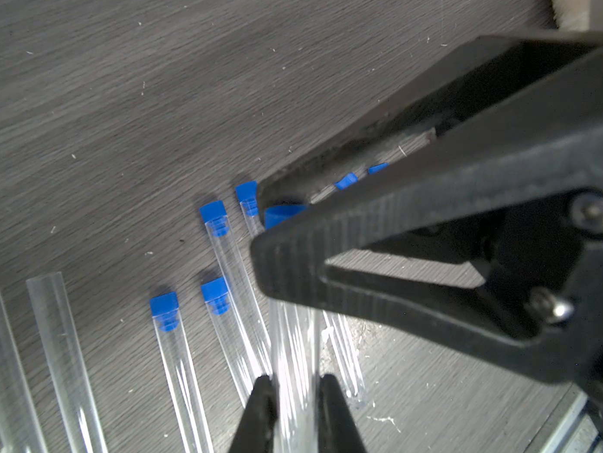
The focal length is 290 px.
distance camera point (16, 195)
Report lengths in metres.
Approximately 0.158 metres.
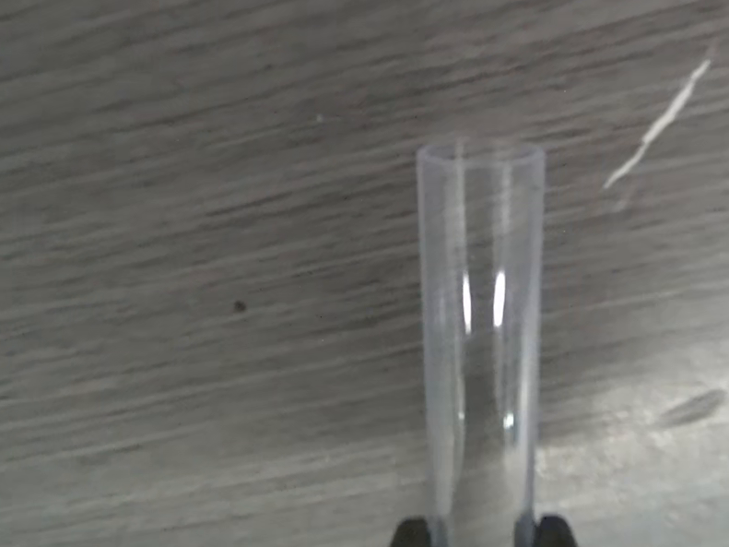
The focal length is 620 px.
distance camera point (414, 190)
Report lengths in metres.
Approximately 0.099 metres.
